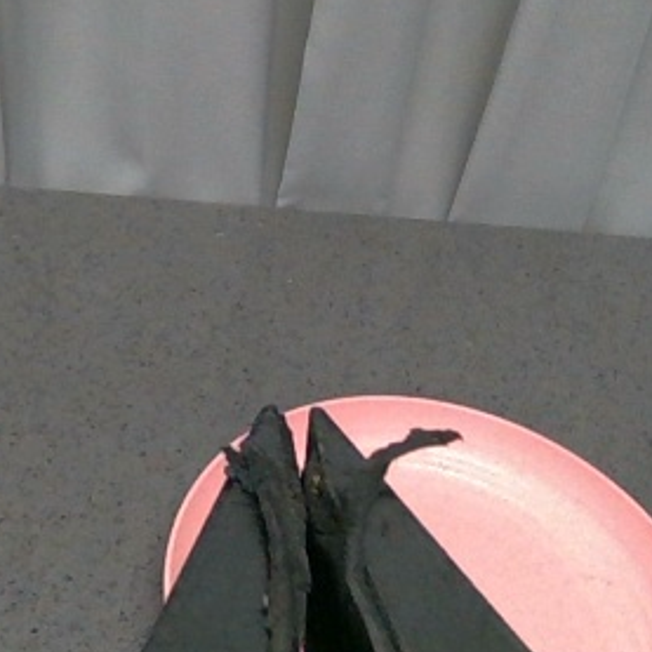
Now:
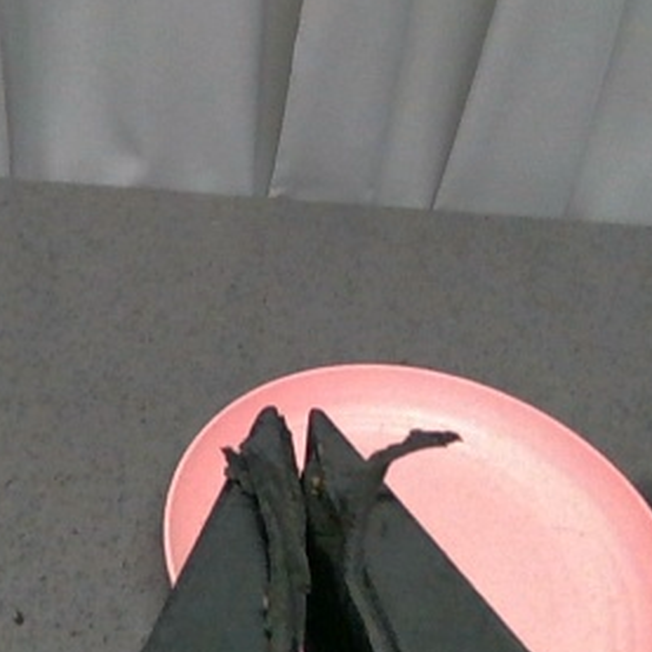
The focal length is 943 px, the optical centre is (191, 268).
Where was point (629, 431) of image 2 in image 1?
out of view
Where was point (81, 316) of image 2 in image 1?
[78, 337]
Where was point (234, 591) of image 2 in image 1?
on the gripper
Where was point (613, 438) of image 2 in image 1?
[640, 474]
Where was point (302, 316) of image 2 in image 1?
[311, 338]
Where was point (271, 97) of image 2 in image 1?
[279, 104]
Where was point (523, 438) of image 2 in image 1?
[547, 477]
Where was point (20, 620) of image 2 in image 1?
out of view
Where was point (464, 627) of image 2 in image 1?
on the gripper
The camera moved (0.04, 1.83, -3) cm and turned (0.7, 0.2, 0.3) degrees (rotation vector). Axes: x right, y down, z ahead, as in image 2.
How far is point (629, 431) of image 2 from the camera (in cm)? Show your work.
In image 1: out of view, so can't triangulate
Depth by eye ≈ 52.0 cm
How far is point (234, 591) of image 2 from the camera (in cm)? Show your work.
In image 1: it moves with the camera, so can't triangulate
Depth by eye ≈ 7.2 cm
